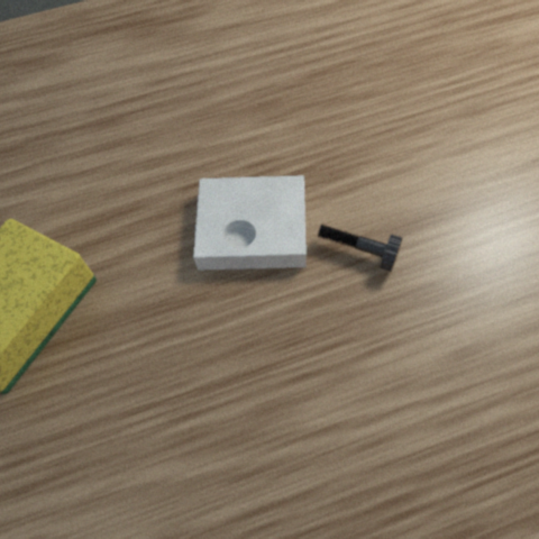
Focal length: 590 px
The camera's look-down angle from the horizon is 62°.
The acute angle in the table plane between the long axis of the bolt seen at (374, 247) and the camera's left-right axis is 22°.
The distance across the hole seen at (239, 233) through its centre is 1 in.
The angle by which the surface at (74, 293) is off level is 89°.
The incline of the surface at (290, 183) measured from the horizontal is 0°.
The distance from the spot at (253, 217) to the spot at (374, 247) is 3 in.
